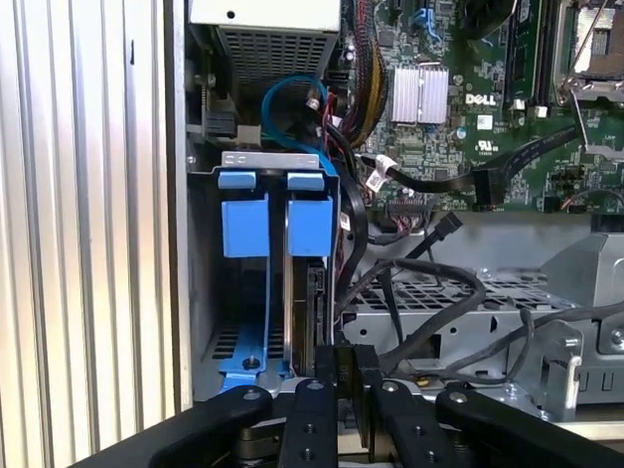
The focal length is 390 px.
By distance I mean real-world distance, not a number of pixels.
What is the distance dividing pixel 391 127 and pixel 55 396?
36.4cm

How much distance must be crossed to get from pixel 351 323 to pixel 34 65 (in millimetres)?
310

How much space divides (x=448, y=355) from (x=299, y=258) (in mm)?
138

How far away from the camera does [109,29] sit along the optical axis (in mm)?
307

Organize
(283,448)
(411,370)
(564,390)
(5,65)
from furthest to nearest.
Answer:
(5,65) > (411,370) > (564,390) > (283,448)

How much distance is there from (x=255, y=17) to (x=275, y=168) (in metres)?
0.06

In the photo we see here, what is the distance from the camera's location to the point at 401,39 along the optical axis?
0.31m

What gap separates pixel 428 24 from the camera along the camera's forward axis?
294 millimetres

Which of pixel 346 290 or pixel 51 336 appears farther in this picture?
pixel 51 336

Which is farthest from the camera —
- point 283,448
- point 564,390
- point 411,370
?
point 411,370

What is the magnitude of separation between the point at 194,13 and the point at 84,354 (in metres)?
0.30

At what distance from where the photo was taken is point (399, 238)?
1.054 feet

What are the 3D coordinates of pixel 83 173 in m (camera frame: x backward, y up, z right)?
(-0.315, 0.049, -0.184)

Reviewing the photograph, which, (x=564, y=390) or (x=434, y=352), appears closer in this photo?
(x=564, y=390)

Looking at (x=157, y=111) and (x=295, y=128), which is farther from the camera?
(x=157, y=111)

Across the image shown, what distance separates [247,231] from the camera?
18.0 centimetres

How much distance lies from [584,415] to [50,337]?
39.2 cm

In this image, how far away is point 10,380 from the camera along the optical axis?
1.069 feet

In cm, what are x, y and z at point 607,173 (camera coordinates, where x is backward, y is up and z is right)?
(-34.2, 5.3, 26.0)

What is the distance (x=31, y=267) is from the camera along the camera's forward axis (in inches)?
12.53

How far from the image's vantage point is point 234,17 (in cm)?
16.0

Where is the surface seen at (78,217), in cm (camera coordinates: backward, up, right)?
(-31.8, 1.4, -19.0)

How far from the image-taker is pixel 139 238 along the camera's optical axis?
0.33 metres
